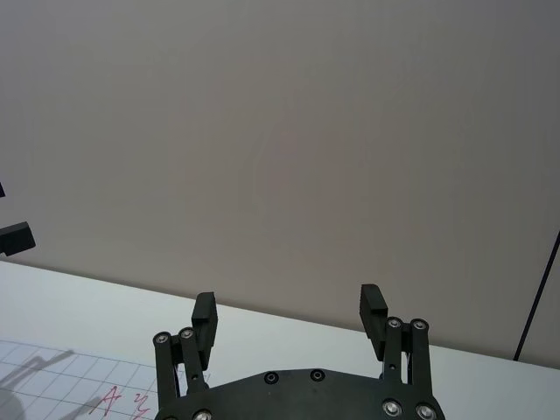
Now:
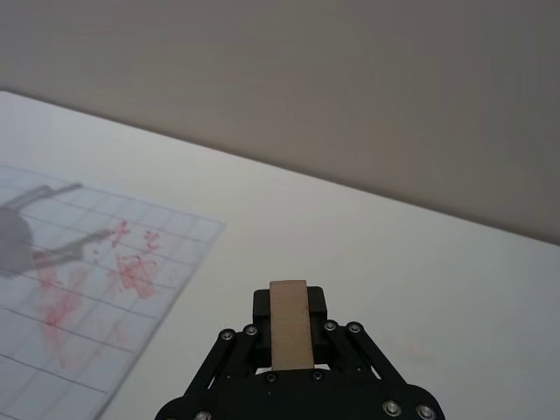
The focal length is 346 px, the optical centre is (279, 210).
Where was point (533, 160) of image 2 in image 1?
[459, 291]
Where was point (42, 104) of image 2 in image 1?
[37, 271]
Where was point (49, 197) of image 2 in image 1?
[41, 369]
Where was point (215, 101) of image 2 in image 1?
[195, 260]
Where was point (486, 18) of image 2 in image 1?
[393, 197]
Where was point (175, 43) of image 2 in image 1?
[160, 218]
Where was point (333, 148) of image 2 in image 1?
[300, 292]
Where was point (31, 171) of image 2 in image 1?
[25, 342]
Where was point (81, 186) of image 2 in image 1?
[73, 353]
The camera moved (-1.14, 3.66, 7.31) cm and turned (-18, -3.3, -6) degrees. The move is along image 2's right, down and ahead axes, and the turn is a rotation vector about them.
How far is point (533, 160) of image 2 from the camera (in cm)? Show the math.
In image 1: (459, 291)
Lens distortion: small
With the camera's turn undone = (459, 291) rotated by (18, 3.3, 6) degrees = (475, 201)
Shift in x = 475 - 533 = -58 px
Pixels from centre = 475 - 279 = 196 px
Depth = (focal length * move right - pixels from centre * move ahead) / shift = (346 * (-1.14) - 196 * 7.31) / (-58) = (-394.44 - 1432.76) / (-58) = -1827.2 / (-58) = 31.5 cm
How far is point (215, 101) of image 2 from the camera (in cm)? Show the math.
In image 1: (195, 260)
Lens distortion: small
With the camera's turn undone = (195, 260) rotated by (18, 3.3, 6) degrees = (216, 143)
Shift in y = 143 - 101 = 42 px
Pixels from centre = 143 - 210 = -67 px
Depth = (focal length * move down - pixels from centre * move ahead) / shift = (346 * 3.66 - (-67) * 7.31) / 42 = (1266.36 - (-489.77)) / 42 = 1756.13 / 42 = 41.8 cm
